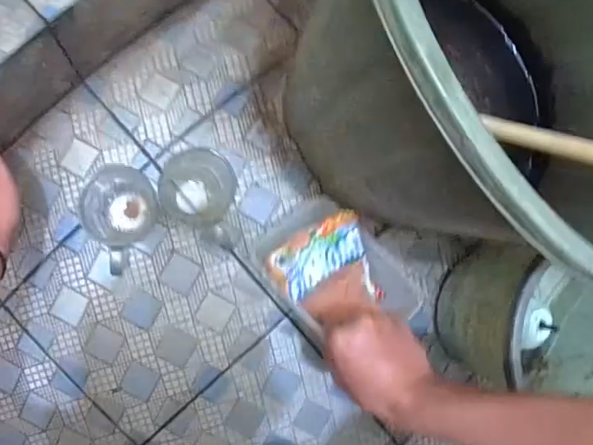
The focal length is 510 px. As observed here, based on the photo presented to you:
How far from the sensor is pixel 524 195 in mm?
236

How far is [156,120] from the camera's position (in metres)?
0.59

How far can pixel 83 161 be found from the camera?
556mm

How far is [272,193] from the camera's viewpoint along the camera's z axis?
61.7cm

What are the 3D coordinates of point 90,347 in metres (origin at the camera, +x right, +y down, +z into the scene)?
(-0.248, 0.141, 0.555)

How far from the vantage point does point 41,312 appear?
54.1 cm

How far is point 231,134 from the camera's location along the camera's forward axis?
0.61 m

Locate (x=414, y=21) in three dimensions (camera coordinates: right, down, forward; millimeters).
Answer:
(56, -99, 226)

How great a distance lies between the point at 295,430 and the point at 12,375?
37.2cm

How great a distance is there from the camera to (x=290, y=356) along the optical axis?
0.62 meters

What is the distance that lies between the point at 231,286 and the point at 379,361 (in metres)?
0.24

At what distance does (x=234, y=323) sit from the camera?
599mm

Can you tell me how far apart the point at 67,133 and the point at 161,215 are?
0.15 metres

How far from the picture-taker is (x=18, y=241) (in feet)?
1.76

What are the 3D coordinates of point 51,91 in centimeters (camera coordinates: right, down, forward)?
(-26.9, -16.2, 51.1)

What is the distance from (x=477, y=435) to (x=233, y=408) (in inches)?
13.34

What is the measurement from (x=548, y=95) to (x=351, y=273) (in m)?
0.35
